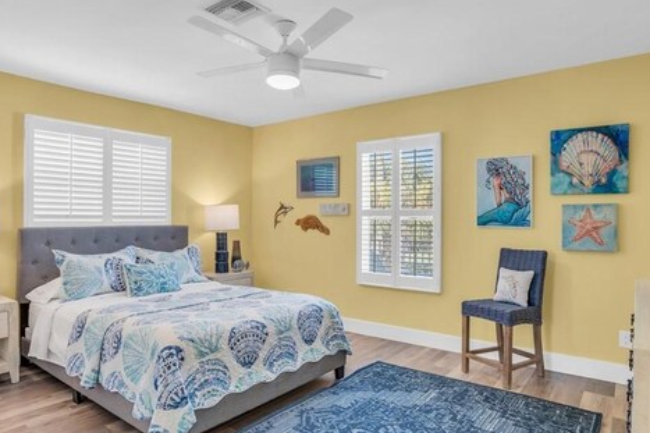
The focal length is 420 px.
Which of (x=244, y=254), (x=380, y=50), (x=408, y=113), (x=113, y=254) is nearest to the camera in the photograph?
(x=380, y=50)

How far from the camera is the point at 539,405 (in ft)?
10.1

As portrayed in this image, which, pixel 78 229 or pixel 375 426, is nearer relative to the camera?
pixel 375 426

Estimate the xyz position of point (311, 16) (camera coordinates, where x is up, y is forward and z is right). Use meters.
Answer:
(1.25, 2.67, -0.09)

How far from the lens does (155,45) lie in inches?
122

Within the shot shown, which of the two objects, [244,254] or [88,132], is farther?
[244,254]

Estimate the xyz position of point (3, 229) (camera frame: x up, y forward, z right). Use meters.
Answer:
(-0.11, 3.61, -2.86)

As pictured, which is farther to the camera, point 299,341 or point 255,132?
point 255,132

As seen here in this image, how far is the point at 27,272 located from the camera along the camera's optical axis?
3623 millimetres

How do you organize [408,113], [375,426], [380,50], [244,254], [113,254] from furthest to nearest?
[244,254] > [408,113] > [113,254] > [380,50] > [375,426]

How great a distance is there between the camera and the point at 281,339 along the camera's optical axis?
9.72 feet

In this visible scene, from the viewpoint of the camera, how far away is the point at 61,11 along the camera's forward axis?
257 centimetres

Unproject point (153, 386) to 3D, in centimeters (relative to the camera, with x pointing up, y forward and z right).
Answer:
(-94, 228, -95)

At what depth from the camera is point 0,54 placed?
320cm

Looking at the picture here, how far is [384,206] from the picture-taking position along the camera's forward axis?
4.81 meters

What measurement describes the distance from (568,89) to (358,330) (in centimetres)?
320

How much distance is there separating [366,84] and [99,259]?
9.76ft

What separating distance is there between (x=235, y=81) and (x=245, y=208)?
227 centimetres

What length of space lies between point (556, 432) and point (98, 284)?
353cm

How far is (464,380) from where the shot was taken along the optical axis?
3520 millimetres

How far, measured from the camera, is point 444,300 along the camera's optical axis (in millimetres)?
4386

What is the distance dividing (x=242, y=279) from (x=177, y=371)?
9.40 ft

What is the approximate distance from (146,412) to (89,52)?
2663mm
